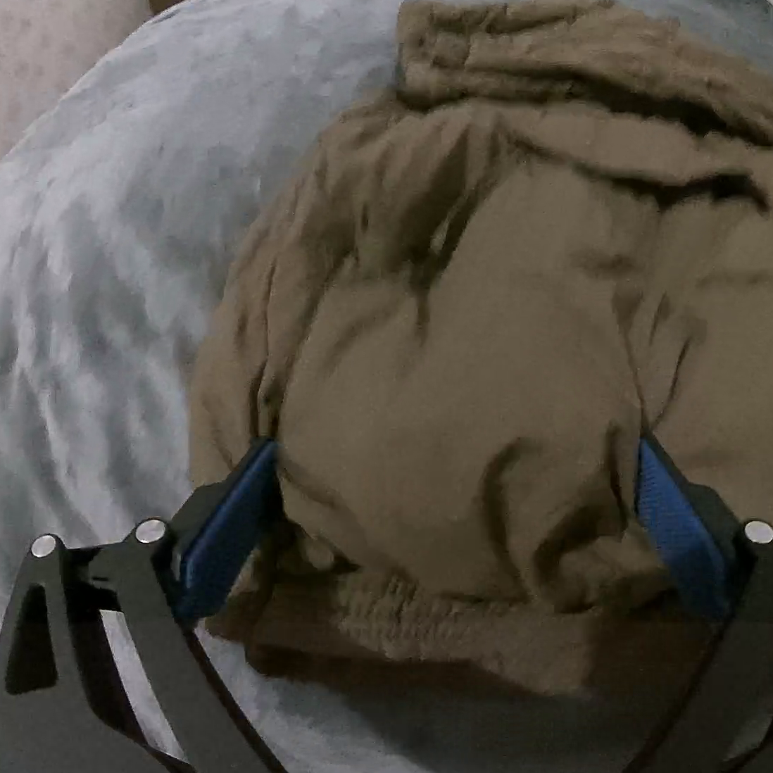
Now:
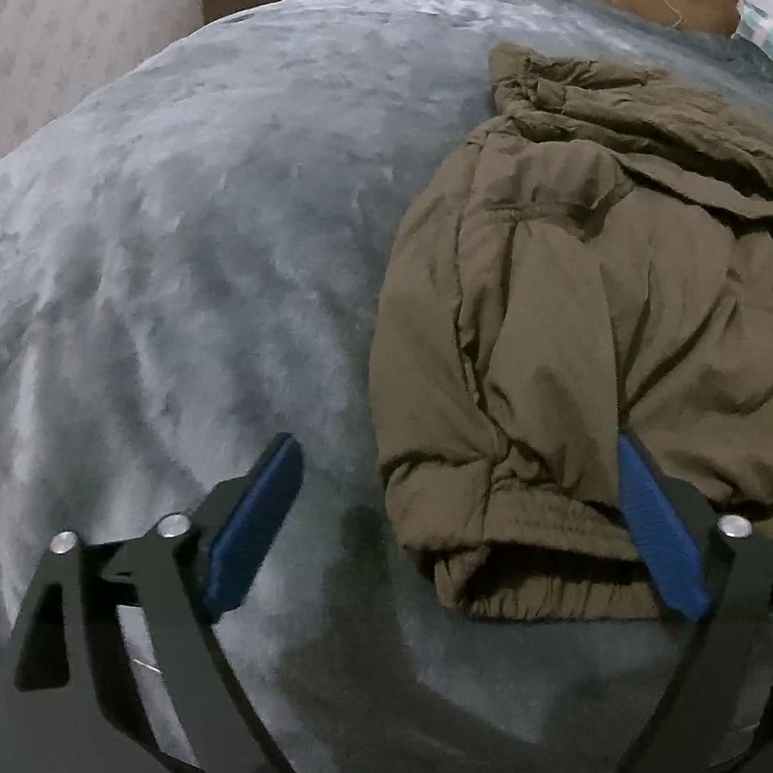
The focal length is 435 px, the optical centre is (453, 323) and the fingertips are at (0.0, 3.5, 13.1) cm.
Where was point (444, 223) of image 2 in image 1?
[264, 263]
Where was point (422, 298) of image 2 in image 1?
[226, 358]
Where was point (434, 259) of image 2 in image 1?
[245, 310]
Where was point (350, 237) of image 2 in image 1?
[207, 273]
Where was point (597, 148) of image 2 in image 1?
[472, 115]
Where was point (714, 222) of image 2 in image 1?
[624, 198]
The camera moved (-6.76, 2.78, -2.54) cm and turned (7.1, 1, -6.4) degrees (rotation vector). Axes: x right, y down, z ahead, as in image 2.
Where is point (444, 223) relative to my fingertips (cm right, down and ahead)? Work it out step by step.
In image 1: (264, 263)
Lens distortion: small
With the camera's turn undone = (264, 263) rotated by (-7.1, -1, 6.4) degrees = (262, 296)
Disparity in x = 262 − 444 = -182 px
Pixels from centre = 262 − 453 = -191 px
Depth = (focal length × move right − pixels from centre × move ahead) ÷ disparity = (435 × (-6.76) − (-191) × (-2.54)) ÷ (-182) = (-2940.6 − 485.14) ÷ (-182) = -3425.74 ÷ (-182) = 18.8 cm
Right of the camera = (x − centre x) × depth ÷ focal length = (444 − 453) × 18.8 ÷ 435 = -0.4 cm
Down from the camera = (y − centre y) × depth ÷ focal length = (223 − 323) × 18.8 ÷ 435 = -4.3 cm
From the fingertips = (right, down, depth) − fingertips = (-0.4, -4.3, 18.8) − (0.0, 3.5, 13.1) = (-0.4, -7.8, 5.7) cm
If I closed now, would that point be between the fingertips? no
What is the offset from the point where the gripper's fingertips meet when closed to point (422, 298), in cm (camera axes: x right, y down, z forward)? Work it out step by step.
In image 1: (226, 358)
Lens distortion: too large to triangulate
Depth by eye ≈ 15.8 cm
Right of the camera = (x − centre x) × depth ÷ focal length = (422 − 453) × 15.8 ÷ 435 = -1.1 cm
Down from the camera = (y − centre y) × depth ÷ focal length = (298 − 323) × 15.8 ÷ 435 = -0.9 cm
From the fingertips = (right, down, depth) − fingertips = (-1.1, -0.9, 15.8) − (0.0, 3.5, 13.1) = (-1.1, -4.4, 2.7) cm
If I closed now, would that point be between the fingertips? no
